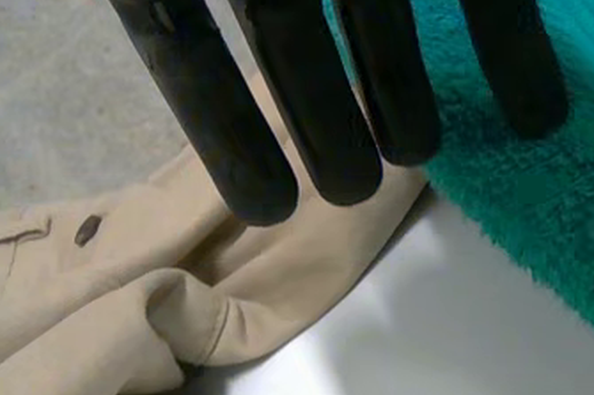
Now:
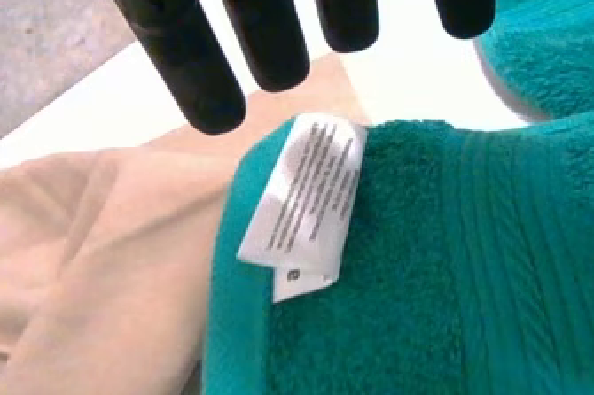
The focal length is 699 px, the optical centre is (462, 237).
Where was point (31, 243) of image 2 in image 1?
hidden
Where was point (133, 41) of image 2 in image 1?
out of view
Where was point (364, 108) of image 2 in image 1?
out of view
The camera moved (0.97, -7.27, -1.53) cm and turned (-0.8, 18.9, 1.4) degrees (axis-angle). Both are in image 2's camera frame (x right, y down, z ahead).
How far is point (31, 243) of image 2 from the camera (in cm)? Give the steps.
In image 1: hidden, so can't triangulate
Depth ≈ 29.8 cm
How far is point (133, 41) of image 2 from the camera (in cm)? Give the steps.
In image 1: out of view, so can't triangulate
Depth ≈ 57.8 cm
